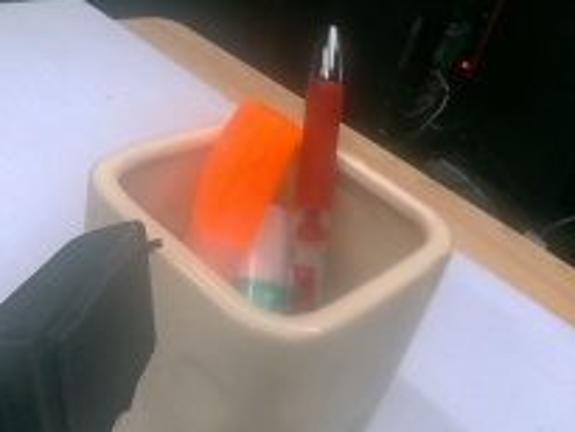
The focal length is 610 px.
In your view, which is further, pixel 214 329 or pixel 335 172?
pixel 335 172

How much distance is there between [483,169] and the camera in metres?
1.836

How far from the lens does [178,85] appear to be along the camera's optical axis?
0.460m

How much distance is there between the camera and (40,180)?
328 millimetres

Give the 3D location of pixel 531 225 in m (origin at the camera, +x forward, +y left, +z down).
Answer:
(1.649, -0.674, 0.027)

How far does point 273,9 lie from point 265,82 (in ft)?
3.374

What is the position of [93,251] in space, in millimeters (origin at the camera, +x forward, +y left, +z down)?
(89, 28, 5)

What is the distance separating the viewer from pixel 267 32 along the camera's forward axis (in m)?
1.542

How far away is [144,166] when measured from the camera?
17.0cm

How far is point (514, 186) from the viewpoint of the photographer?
5.636ft

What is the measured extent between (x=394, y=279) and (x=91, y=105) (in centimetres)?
31.2

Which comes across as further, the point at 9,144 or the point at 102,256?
the point at 9,144

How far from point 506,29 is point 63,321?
1.861 meters

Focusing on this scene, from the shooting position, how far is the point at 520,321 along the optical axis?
1.064 ft

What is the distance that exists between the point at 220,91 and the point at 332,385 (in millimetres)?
395

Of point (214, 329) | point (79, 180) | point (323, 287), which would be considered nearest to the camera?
point (214, 329)

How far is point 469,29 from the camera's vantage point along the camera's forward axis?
1808mm

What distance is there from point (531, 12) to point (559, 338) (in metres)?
1.540

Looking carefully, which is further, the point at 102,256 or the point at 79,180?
the point at 79,180

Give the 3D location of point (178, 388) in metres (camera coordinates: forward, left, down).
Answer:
(0.147, 0.026, 0.042)

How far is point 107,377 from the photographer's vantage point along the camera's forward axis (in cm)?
8.2

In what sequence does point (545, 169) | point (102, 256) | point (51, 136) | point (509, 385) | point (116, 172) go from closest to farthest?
1. point (102, 256)
2. point (116, 172)
3. point (509, 385)
4. point (51, 136)
5. point (545, 169)

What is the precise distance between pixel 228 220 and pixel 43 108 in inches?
10.09
